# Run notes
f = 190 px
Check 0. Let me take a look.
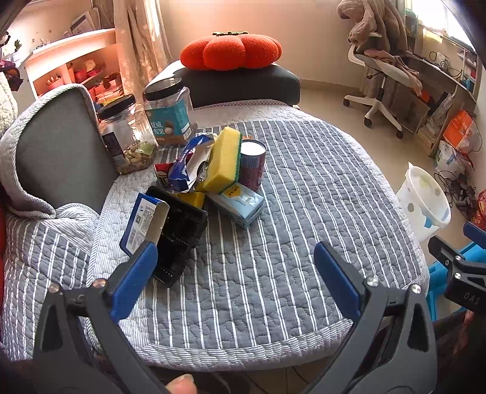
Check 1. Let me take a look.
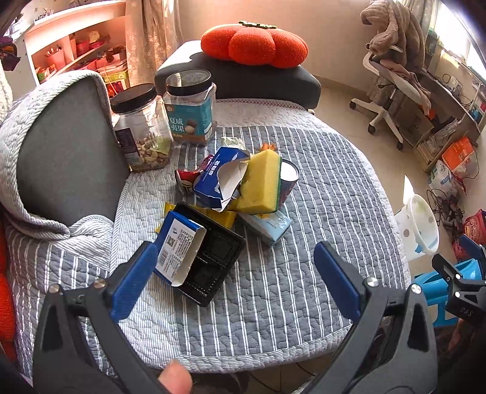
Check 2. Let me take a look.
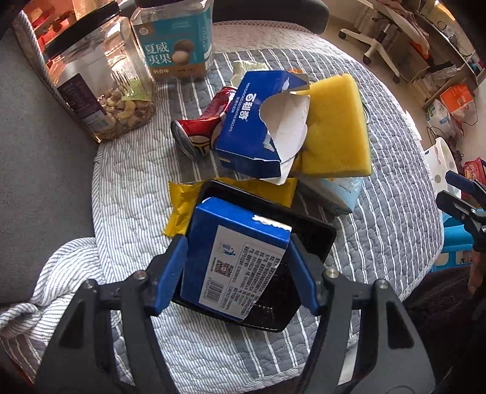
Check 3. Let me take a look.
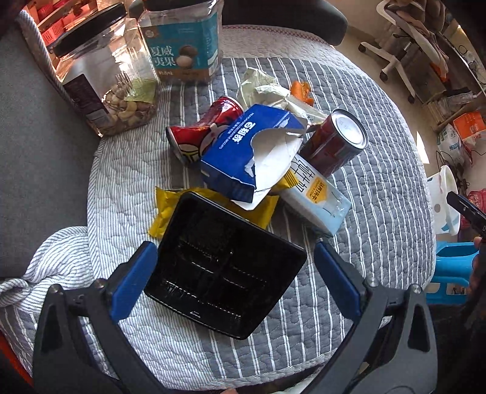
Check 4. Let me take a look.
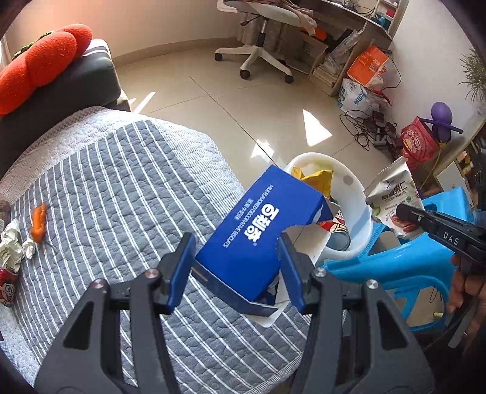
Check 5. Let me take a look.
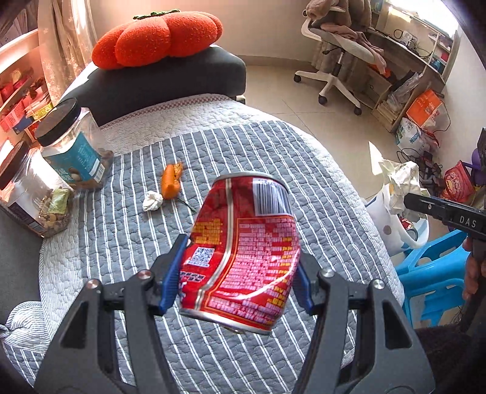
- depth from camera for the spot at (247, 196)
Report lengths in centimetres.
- 10.1 centimetres
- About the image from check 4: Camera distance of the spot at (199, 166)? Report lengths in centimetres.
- 29.3 centimetres
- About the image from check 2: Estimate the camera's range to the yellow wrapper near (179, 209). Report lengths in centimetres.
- 17.1 centimetres
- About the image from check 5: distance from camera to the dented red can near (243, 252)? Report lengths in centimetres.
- 9.0 centimetres
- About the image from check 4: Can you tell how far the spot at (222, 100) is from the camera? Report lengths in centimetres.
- 84.9 centimetres
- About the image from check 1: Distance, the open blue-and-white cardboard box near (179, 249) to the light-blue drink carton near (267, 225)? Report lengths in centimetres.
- 13.9 centimetres
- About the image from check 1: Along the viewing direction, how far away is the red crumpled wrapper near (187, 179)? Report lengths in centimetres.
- 31.3 centimetres
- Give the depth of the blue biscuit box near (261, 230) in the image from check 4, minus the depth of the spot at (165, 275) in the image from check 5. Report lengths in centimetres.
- 3.5 centimetres
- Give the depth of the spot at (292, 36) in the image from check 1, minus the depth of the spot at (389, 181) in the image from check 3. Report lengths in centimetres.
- 17.0 centimetres
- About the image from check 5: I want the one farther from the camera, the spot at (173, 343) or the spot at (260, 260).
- The spot at (173, 343)
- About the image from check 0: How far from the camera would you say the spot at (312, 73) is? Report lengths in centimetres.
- 138.1 centimetres
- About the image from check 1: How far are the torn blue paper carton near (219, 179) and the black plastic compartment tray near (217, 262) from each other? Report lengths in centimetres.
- 12.7 centimetres
